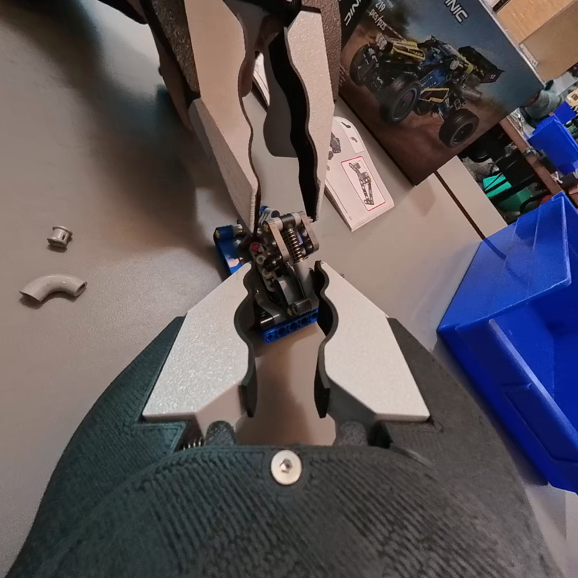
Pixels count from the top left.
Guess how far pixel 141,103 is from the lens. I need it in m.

approx. 0.176 m

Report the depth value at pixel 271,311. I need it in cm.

approx. 14.1 cm

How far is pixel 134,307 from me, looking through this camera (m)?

approx. 0.128 m

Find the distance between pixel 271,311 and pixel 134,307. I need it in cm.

approx. 6.9 cm

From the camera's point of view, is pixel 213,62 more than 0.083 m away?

yes

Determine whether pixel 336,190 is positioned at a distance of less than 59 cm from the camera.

yes

